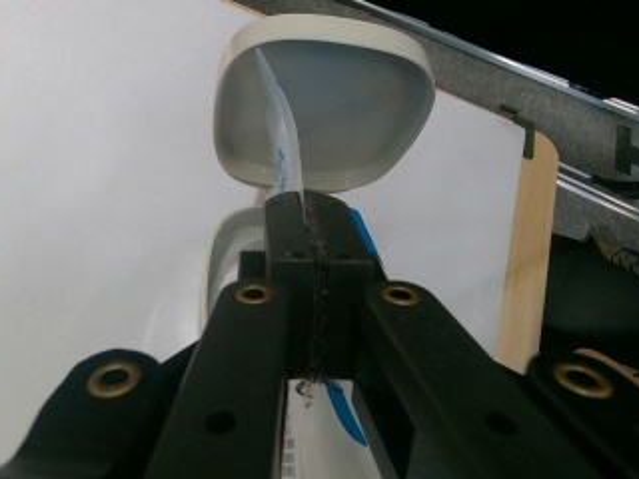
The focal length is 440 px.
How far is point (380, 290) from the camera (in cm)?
8.1
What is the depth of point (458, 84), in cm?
133.5
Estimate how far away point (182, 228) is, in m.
0.29
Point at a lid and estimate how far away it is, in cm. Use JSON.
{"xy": [348, 64], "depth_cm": 13.8}
